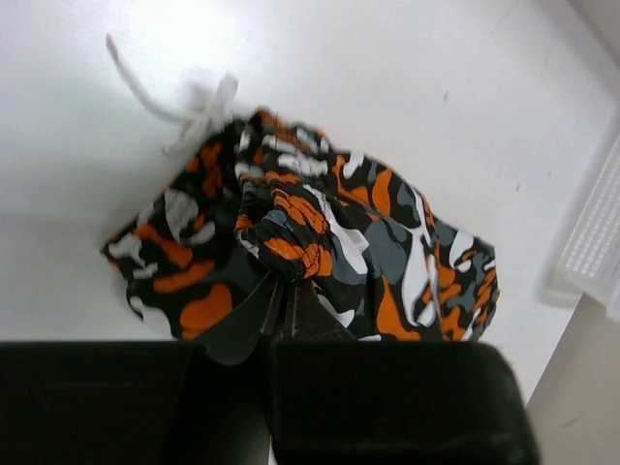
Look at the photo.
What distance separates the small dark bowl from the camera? I don't see a small dark bowl.
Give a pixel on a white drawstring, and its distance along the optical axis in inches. column 199, row 125, 11.0 inches
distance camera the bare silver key I don't see any bare silver key in this image.
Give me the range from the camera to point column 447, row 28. Estimated at 14.4 inches.
